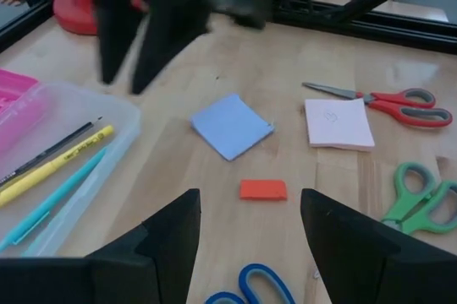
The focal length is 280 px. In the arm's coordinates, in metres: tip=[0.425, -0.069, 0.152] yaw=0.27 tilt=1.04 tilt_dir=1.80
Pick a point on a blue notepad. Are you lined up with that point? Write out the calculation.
Blue notepad: at (228, 123)
Going straight down, the gripper lands at: (226, 294)
Gap right in the picture ≈ 0.001 m
Gap up in the picture ≈ 0.191 m
Picture right, in the arm's axes = (cos(yaw), sin(yaw)) = (cos(0.27), sin(0.27)) = (0.964, 0.267)
Picture up, in the arm's axes = (-sin(yaw), cos(yaw)) = (-0.267, 0.964)
Move = gap right × picture right + gap up × picture up = 0.001 × (0.964, 0.267) + 0.191 × (-0.267, 0.964) = (-0.050, 0.184) m
Target = tip + move = (0.425, -0.069) + (-0.050, 0.184) = (0.375, 0.115) m
Distance to move = √((-0.050)² + 0.184²) = 0.191 m
Lined up (within 0.02 m)? 0.191 ≥ 0.02, so no
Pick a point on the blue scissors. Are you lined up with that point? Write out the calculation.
Blue scissors: at (269, 274)
Going straight down, the gripper lands at: (226, 294)
Gap right in the picture ≈ 0.036 m
Gap up in the picture ≈ 0.015 m
Picture right, in the arm's axes = (cos(yaw), sin(yaw)) = (cos(0.27), sin(0.27)) = (0.964, 0.267)
Picture up, in the arm's axes = (-sin(yaw), cos(yaw)) = (-0.267, 0.964)
Move = gap right × picture right + gap up × picture up = 0.036 × (0.964, 0.267) + 0.015 × (-0.267, 0.964) = (0.031, 0.024) m
Target = tip + move = (0.425, -0.069) + (0.031, 0.024) = (0.456, -0.045) m
Distance to move = √(0.031² + 0.024²) = 0.039 m
Lined up (within 0.02 m)? 0.039 ≥ 0.02, so no
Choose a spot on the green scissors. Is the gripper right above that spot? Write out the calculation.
Green scissors: at (420, 222)
Going straight down, the gripper lands at: (226, 294)
Gap right in the picture ≈ 0.190 m
Gap up in the picture ≈ 0.063 m
Picture right, in the arm's axes = (cos(yaw), sin(yaw)) = (cos(0.27), sin(0.27)) = (0.964, 0.267)
Picture up, in the arm's axes = (-sin(yaw), cos(yaw)) = (-0.267, 0.964)
Move = gap right × picture right + gap up × picture up = 0.190 × (0.964, 0.267) + 0.063 × (-0.267, 0.964) = (0.166, 0.111) m
Target = tip + move = (0.425, -0.069) + (0.166, 0.111) = (0.591, 0.042) m
Distance to move = √(0.166² + 0.111²) = 0.200 m
Lined up (within 0.02 m)? 0.200 ≥ 0.02, so no
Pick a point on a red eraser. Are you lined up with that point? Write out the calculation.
Red eraser: at (257, 189)
Going straight down, the gripper lands at: (226, 294)
Gap right in the picture ≈ 0.031 m
Gap up in the picture ≈ 0.098 m
Picture right, in the arm's axes = (cos(yaw), sin(yaw)) = (cos(0.27), sin(0.27)) = (0.964, 0.267)
Picture up, in the arm's axes = (-sin(yaw), cos(yaw)) = (-0.267, 0.964)
Move = gap right × picture right + gap up × picture up = 0.031 × (0.964, 0.267) + 0.098 × (-0.267, 0.964) = (0.004, 0.103) m
Target = tip + move = (0.425, -0.069) + (0.004, 0.103) = (0.429, 0.034) m
Distance to move = √(0.004² + 0.103²) = 0.103 m
Lined up (within 0.02 m)? 0.103 ≥ 0.02, so no
